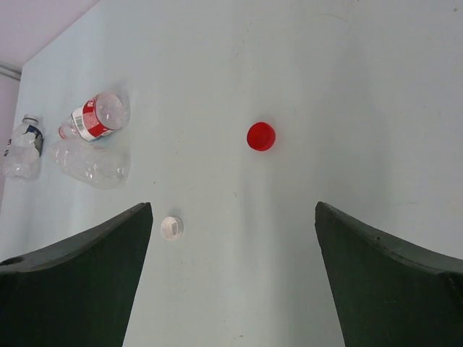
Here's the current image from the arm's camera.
If a printer prints this photo starting from its bottom edge, which of the white cap at [172, 225] or the red cap at [261, 134] gets printed first? -> the white cap
If the arm must approach the red cap at [261, 134] from the side without crossing over the white cap at [172, 225] in the image, should it come from the left or right? -> right
Which way, left or right in the camera's view, would the white cap at [172, 225] move if kicked on the side turned toward the red cap at [261, 134]? -> left
If you slide a card upward over the picture from the bottom, which of the white cap at [172, 225] or the red cap at [261, 134] disappears sooner? -> the white cap
